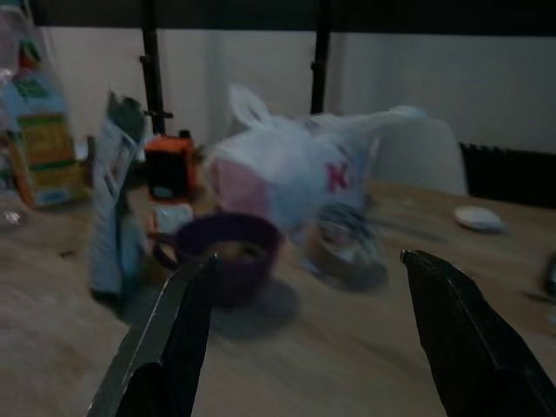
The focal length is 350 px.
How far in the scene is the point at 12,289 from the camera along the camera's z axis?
0.342 metres

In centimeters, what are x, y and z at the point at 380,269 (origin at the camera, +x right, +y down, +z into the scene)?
(11.6, 7.5, 40.2)

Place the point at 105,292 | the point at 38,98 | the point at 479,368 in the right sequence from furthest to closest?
the point at 38,98
the point at 105,292
the point at 479,368

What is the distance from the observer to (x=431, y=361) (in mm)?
89

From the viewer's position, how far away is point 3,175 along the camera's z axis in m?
0.461

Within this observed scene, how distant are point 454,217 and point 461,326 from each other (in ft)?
1.699

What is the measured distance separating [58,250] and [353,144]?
396 mm

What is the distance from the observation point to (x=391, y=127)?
1.490 feet

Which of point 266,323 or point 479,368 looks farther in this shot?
point 266,323

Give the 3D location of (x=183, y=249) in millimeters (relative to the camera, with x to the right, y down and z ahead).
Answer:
(-86, 42, 322)

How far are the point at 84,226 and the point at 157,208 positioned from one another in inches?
3.83

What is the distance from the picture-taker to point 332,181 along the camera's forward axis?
0.454 m

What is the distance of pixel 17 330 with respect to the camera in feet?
0.965

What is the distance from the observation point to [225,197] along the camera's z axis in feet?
1.553

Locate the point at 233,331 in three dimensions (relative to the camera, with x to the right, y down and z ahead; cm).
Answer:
(-3.9, 11.0, 30.2)

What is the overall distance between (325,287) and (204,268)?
11.51 inches

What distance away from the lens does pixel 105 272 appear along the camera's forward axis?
306 mm

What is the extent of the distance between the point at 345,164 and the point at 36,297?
37.8 cm

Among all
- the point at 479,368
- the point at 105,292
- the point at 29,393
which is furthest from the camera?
the point at 105,292

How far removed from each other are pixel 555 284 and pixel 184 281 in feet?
1.422

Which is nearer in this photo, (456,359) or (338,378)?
(456,359)

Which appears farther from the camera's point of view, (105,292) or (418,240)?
(418,240)

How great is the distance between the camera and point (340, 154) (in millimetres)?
478
